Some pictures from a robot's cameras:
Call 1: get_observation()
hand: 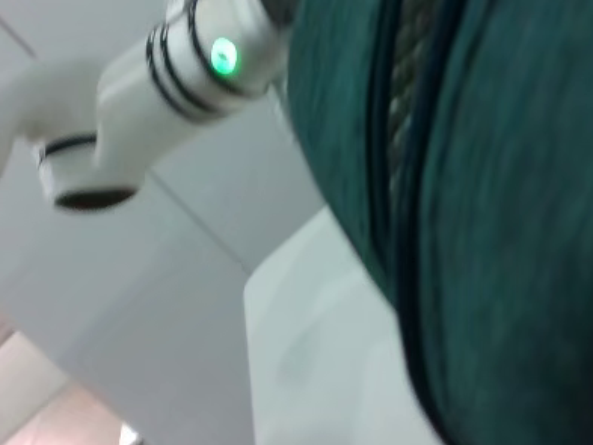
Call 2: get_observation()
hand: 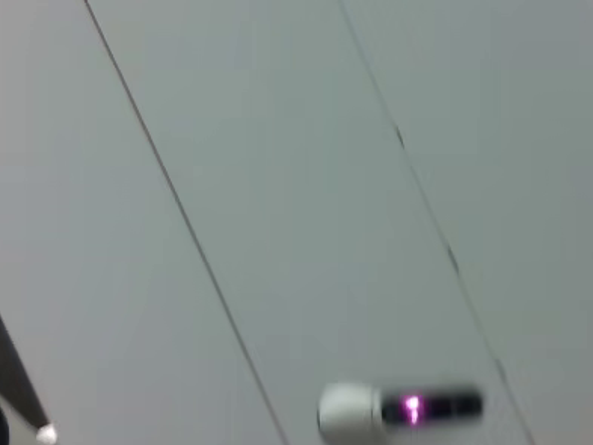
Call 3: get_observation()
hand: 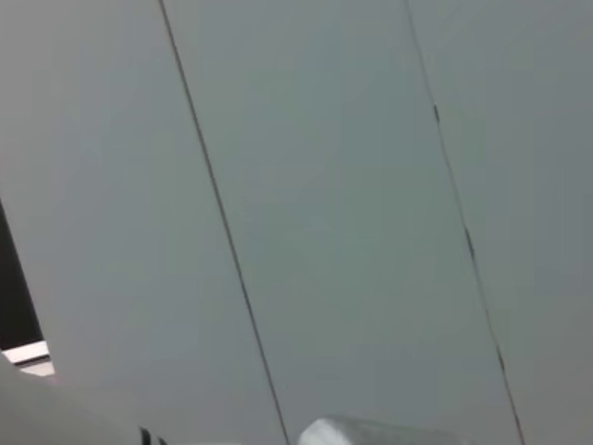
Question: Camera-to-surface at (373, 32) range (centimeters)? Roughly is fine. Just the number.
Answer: 129

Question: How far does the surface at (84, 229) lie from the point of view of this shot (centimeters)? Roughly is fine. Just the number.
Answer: 146

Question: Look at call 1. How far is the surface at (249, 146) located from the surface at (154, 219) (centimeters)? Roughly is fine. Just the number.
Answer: 19

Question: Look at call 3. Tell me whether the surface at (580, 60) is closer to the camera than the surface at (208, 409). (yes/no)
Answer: Yes

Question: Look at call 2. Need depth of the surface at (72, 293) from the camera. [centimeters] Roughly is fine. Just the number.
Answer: 148

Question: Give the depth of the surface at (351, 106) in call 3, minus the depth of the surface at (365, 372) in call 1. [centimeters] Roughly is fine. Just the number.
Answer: 85

